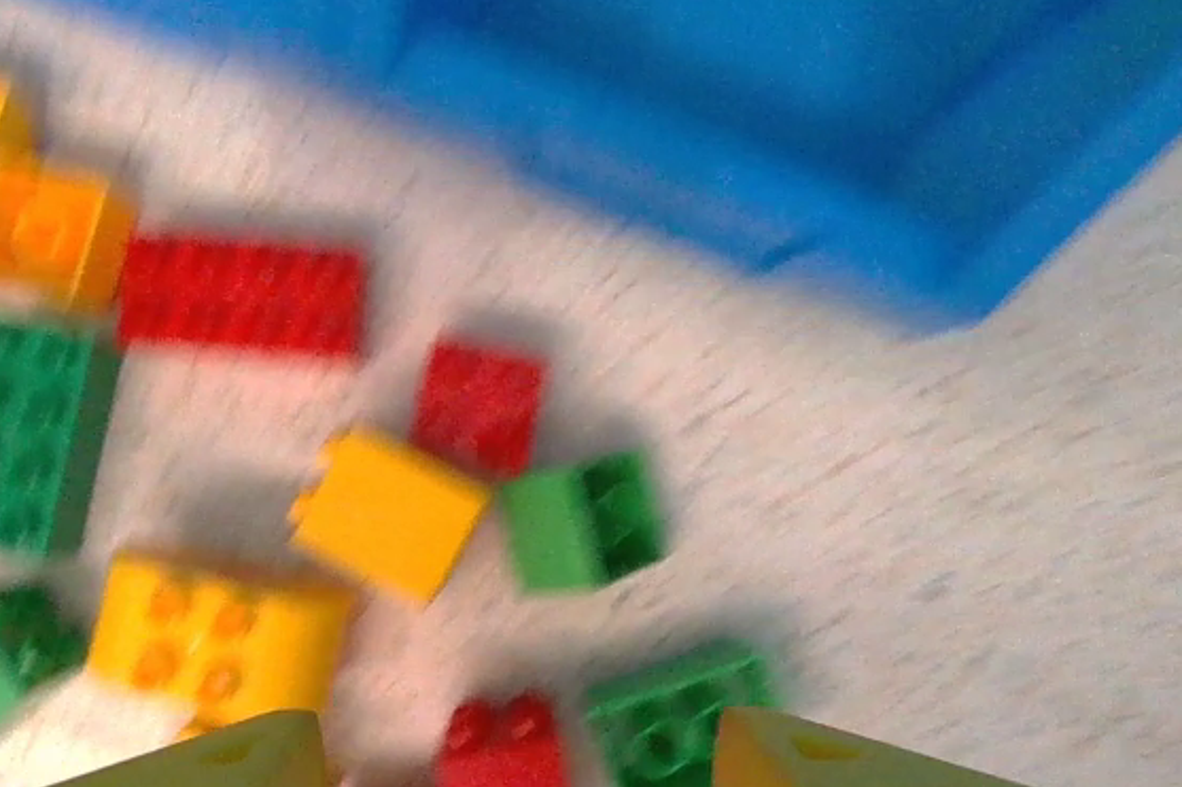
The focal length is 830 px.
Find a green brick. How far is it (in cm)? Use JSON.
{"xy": [43, 380], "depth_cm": 22.2}
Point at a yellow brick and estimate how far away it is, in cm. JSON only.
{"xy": [387, 518], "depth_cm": 20.5}
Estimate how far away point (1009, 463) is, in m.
0.231
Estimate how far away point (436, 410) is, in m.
0.218
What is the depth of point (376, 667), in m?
0.236
